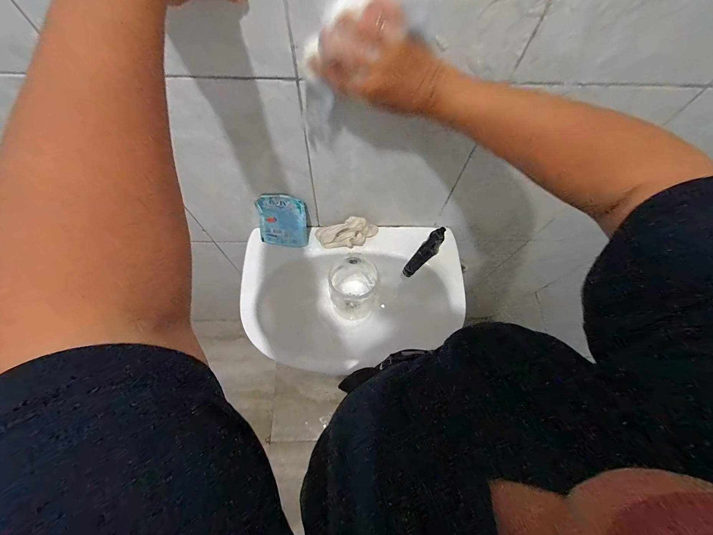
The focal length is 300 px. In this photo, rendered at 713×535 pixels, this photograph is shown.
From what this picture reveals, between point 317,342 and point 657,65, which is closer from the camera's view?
point 657,65

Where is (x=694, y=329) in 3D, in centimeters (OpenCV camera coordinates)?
(23.6, 4.4, 21.3)

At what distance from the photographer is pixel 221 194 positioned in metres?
0.550

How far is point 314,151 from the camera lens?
1.474 feet

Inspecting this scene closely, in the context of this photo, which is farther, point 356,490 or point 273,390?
point 273,390

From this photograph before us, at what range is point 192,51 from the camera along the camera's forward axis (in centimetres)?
31.8

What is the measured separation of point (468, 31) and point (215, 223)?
54.3cm

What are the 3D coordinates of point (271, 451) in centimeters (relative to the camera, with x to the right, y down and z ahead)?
(-33.8, 73.3, 121.4)

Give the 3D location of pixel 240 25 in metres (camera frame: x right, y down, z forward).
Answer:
(-0.114, -0.236, 0.297)

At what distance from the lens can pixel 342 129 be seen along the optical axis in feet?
1.345

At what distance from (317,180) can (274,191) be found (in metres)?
0.081

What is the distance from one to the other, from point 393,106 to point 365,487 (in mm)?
372

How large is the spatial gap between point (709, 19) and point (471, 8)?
0.800ft

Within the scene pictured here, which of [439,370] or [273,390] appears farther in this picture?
[273,390]

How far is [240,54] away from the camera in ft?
1.060

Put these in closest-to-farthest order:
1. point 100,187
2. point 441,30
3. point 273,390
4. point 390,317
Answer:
point 100,187 → point 441,30 → point 390,317 → point 273,390

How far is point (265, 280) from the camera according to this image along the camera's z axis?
0.609 m

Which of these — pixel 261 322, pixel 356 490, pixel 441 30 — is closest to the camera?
pixel 356 490

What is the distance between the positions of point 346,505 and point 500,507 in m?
0.122

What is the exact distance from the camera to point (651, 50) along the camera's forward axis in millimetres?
326

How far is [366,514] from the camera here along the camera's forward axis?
251 mm

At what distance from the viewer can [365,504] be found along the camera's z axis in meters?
0.256

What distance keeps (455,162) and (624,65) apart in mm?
212
